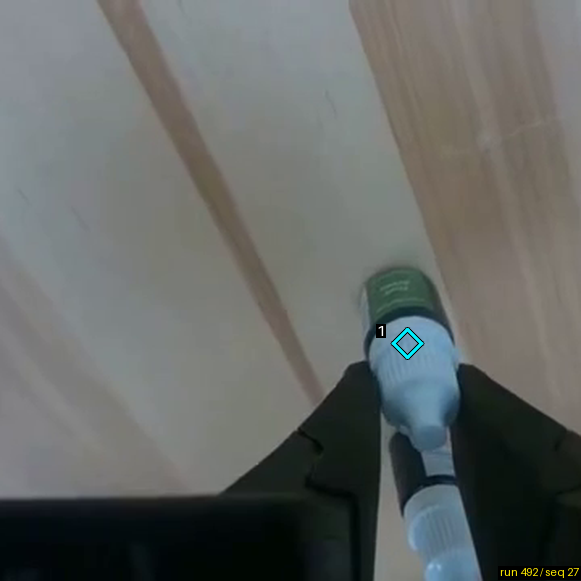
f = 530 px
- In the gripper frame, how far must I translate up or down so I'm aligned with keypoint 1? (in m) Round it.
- up by 0.01 meters
